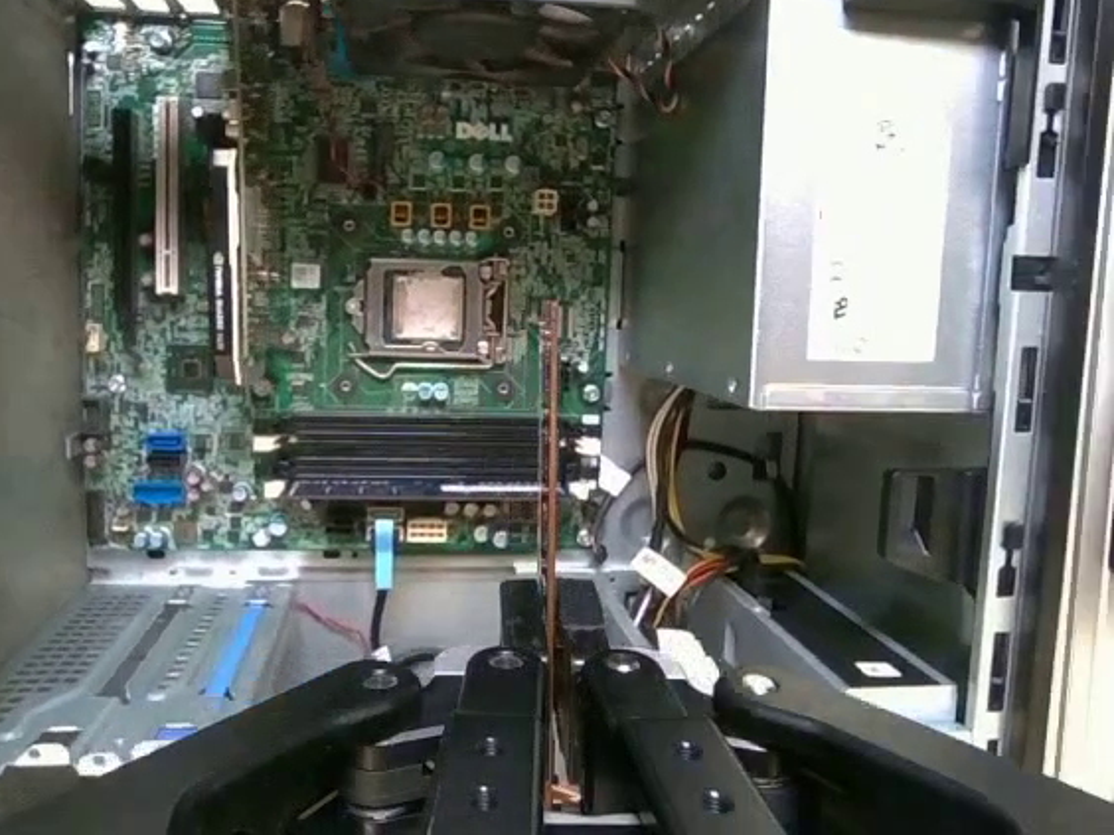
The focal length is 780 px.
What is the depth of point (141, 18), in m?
0.35
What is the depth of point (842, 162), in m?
0.24
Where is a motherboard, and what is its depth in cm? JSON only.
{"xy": [326, 251], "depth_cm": 36.6}
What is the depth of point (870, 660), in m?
0.28
